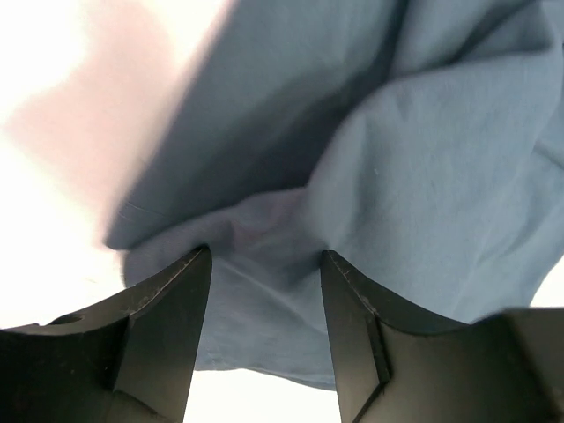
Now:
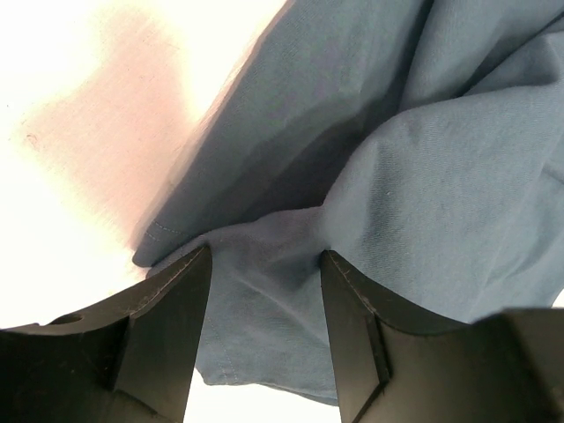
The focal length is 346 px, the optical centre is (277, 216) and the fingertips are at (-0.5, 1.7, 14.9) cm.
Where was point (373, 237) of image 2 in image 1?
[361, 218]
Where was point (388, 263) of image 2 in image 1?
[376, 245]
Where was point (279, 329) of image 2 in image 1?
[267, 314]
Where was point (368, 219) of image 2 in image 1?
[356, 199]
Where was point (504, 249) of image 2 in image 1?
[495, 229]
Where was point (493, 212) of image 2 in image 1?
[485, 190]
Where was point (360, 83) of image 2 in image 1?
[344, 52]
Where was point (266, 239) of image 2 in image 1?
[251, 224]
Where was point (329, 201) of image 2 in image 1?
[314, 181]
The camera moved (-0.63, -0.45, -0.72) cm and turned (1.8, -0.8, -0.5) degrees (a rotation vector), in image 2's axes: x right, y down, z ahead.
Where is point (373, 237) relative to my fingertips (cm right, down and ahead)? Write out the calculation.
Same point in image 1: (361, 218)
Lens distortion: small
Without the rotation = (361, 218) rotated by (-1.8, 0.8, 0.5) degrees = (366, 230)
Shift in x = 366 - 373 = -7 px, too small to triangulate
Depth by eye ≈ 16.4 cm
Right of the camera = (x - centre x) · depth / focal length = (373 - 277) · 16.4 / 346 = 4.6 cm
Down from the camera = (y - centre y) · depth / focal length = (237 - 216) · 16.4 / 346 = 1.0 cm
From the fingertips = (right, down, depth) - fingertips = (4.6, 1.0, 16.4) - (-0.5, 1.7, 14.9) = (5.1, -0.7, 1.5) cm
Would closing now pinch that exact spot? no
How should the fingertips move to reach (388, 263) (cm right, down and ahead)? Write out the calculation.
Same point in image 1: (376, 245)
Lens distortion: small
Without the rotation = (376, 245) rotated by (-1.8, 0.8, 0.5) degrees = (381, 257)
Shift in x = 381 - 388 = -7 px, too small to triangulate
Depth by eye ≈ 16.8 cm
Right of the camera = (x - centre x) · depth / focal length = (388 - 277) · 16.8 / 346 = 5.4 cm
Down from the camera = (y - centre y) · depth / focal length = (263 - 216) · 16.8 / 346 = 2.3 cm
From the fingertips = (right, down, depth) - fingertips = (5.4, 2.3, 16.8) - (-0.5, 1.7, 14.9) = (5.9, 0.6, 1.9) cm
Would closing now pinch that exact spot? no
